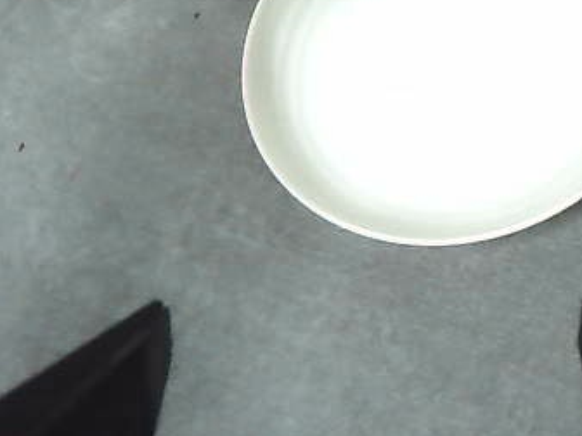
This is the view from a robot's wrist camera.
Does the end effector have to travel left to line up with the white plate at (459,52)? Answer in JSON. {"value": false}
With 60 cm more along my pointing direction, would I still be short of the white plate? Answer in JSON. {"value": false}
